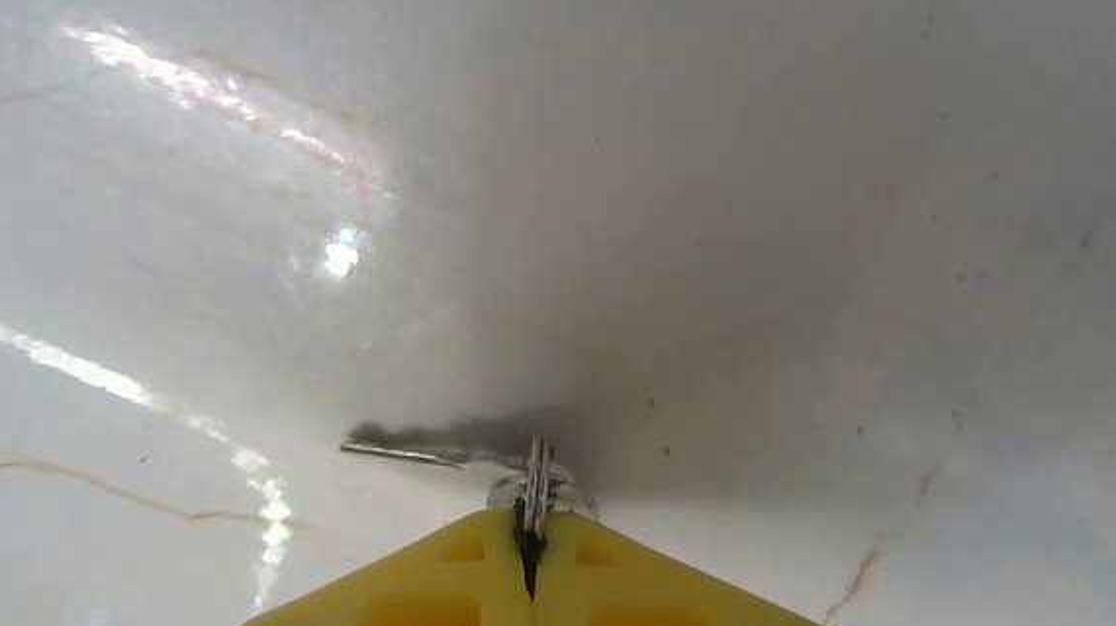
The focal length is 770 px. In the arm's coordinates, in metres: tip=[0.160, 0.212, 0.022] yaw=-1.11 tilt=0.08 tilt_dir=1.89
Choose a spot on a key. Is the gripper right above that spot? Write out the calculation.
Key: at (535, 490)
Spot straight below the gripper: (540, 511)
Gap right in the picture ≈ 0.000 m
Gap up in the picture ≈ 0.008 m
Picture right, in the arm's axes = (cos(yaw), sin(yaw)) = (cos(-1.11), sin(-1.11)) = (0.445, -0.896)
Picture up, in the arm's axes = (-sin(yaw), cos(yaw)) = (0.896, 0.445)
Move = gap right × picture right + gap up × picture up = 0.000 × (0.445, -0.896) + 0.008 × (0.896, 0.445) = (0.007, 0.004) m
New position = tip + move = (0.160, 0.212) + (0.007, 0.004) = (0.167, 0.216) m
Distance to move = √(0.007² + 0.004²) = 0.008 m
Lined up (within 0.02 m)? 0.008 < 0.02, so yes
